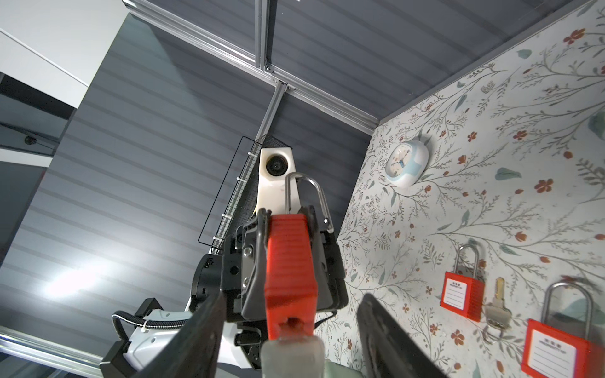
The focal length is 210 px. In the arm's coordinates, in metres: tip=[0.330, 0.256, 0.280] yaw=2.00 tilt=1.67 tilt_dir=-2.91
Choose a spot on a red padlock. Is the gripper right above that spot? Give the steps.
Red padlock: at (463, 289)
Spot straight below the gripper: below the image
Error right in the image: about -0.005 m
Error up in the image: about 0.148 m
Image right, in the arm's axes = (cos(yaw), sin(yaw)) = (cos(2.00), sin(2.00)) = (-0.416, 0.909)
Image up, in the arm's axes = (-sin(yaw), cos(yaw)) = (-0.909, -0.416)
Move = error right * image right + error up * image up = -0.005 * (-0.416, 0.909) + 0.148 * (-0.909, -0.416) = (-0.132, -0.066) m
New position = tip + move = (0.330, 0.256) + (-0.132, -0.066) = (0.198, 0.190) m
Length of the move = sqrt((-0.132)^2 + (-0.066)^2) = 0.148 m
Lined up (within 0.02 m)? 0.148 >= 0.02, so no
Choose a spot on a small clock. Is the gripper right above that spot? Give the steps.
Small clock: at (408, 159)
Spot straight below the gripper: below the image
Error right in the image: about 0.122 m
Error up in the image: about 0.369 m
Image right, in the arm's axes = (cos(yaw), sin(yaw)) = (cos(2.00), sin(2.00)) = (-0.416, 0.909)
Image up, in the arm's axes = (-sin(yaw), cos(yaw)) = (-0.909, -0.416)
Move = error right * image right + error up * image up = 0.122 * (-0.416, 0.909) + 0.369 * (-0.909, -0.416) = (-0.386, -0.043) m
New position = tip + move = (0.330, 0.256) + (-0.386, -0.043) = (-0.056, 0.213) m
Length of the move = sqrt((-0.386)^2 + (-0.043)^2) = 0.388 m
Lined up (within 0.02 m)? 0.388 >= 0.02, so no
